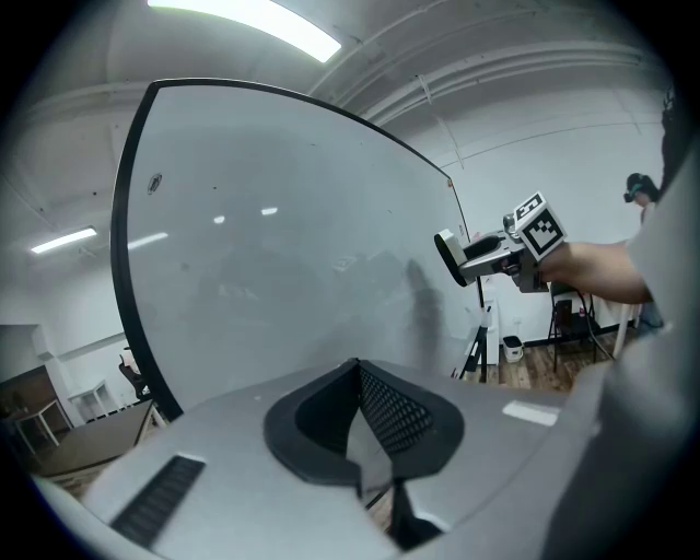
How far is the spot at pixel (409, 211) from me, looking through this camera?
38 centimeters

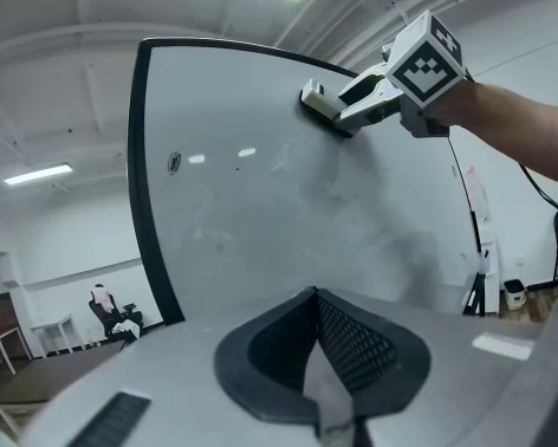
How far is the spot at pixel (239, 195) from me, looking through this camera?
21 centimeters

